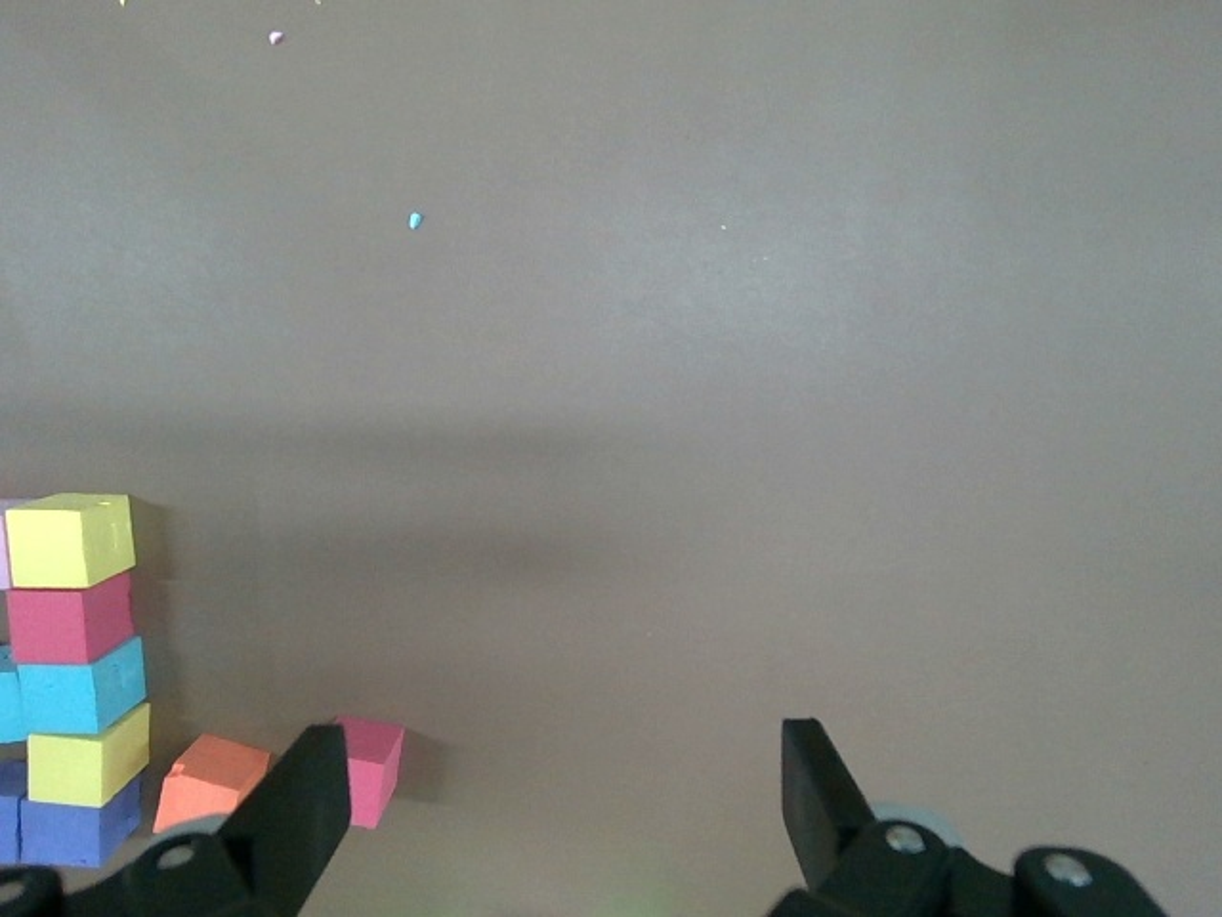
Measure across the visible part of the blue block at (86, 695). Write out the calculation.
Actual size ≈ 5.7 cm
Opposite edges: (79, 665), (95, 731)
Apparent size = sqrt((95 - 79)^2 + (731 - 665)^2) = 68 px
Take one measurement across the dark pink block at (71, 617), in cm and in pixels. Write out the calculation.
Actual size ≈ 6.1 cm
Opposite edges: (67, 591), (79, 664)
Apparent size = sqrt((79 - 67)^2 + (664 - 591)^2) = 74 px
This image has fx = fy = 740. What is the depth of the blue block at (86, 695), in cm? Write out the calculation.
Depth = focal length * actual size / apparent size = 740 * 5.7 / 68 = 62.0 cm
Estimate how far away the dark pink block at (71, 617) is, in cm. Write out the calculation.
Depth = focal length * actual size / apparent size = 740 * 6.1 / 74 = 61.0 cm
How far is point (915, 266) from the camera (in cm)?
58.5
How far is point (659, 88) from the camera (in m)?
0.56
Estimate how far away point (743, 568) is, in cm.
62.9
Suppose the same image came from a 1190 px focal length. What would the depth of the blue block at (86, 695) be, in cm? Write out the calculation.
Depth = focal length * actual size / apparent size = 1190 * 5.7 / 68 = 99.8 cm
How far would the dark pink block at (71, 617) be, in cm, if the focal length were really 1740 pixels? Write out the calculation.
Depth = focal length * actual size / apparent size = 1740 * 6.1 / 74 = 143.4 cm
